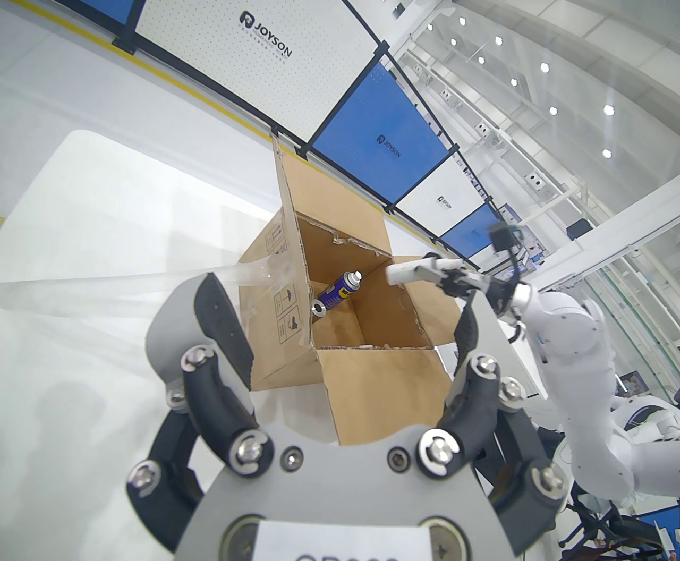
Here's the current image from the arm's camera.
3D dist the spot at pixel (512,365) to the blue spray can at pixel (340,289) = 44.6 cm
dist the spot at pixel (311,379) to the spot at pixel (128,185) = 45.0 cm
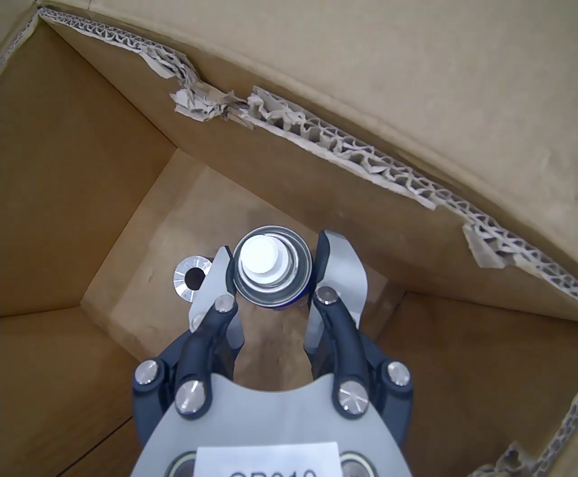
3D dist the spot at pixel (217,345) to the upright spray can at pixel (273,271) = 3.4 cm
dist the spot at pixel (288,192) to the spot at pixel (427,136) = 9.8 cm
